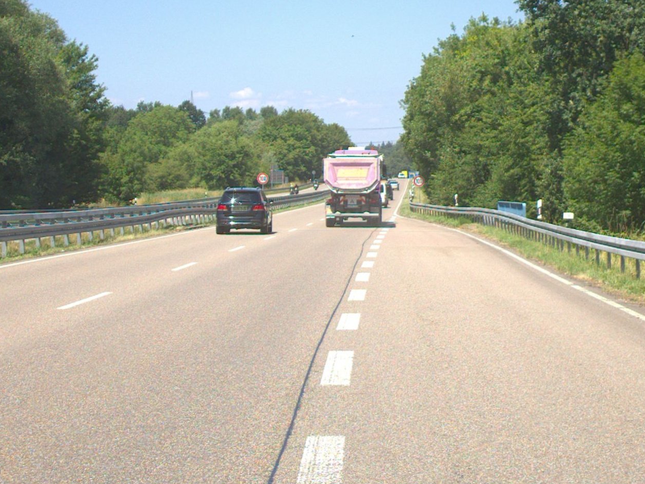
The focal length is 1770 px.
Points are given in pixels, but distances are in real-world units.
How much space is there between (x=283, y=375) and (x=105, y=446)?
420 centimetres

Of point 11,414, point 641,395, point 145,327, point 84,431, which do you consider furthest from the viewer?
point 145,327

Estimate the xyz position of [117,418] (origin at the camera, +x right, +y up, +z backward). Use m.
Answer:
(-1.39, -1.18, -12.00)

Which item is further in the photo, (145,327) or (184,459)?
(145,327)

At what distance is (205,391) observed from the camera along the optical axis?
1352cm

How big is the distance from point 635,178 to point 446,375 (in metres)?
36.4

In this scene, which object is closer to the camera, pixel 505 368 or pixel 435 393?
pixel 435 393

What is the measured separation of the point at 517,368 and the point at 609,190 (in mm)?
38351

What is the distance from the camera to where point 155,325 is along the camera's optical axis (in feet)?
66.2

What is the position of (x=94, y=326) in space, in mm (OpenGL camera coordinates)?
(-2579, -947, -19994)

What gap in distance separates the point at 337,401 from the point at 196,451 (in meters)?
2.70

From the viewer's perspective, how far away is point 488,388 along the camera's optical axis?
13998 mm

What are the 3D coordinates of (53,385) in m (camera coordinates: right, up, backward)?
(-2.13, -1.12, -13.97)

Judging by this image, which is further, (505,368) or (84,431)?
(505,368)

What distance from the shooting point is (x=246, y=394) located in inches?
525

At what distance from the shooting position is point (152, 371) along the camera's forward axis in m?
15.1

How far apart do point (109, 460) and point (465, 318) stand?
1227 centimetres

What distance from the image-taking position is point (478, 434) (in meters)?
11.3

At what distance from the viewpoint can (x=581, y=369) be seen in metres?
15.6

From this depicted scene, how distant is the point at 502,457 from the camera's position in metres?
10.3

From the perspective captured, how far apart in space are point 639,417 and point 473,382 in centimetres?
245

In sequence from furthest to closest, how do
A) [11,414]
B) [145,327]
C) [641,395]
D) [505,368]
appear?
[145,327] → [505,368] → [641,395] → [11,414]

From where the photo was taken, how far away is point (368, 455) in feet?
34.1
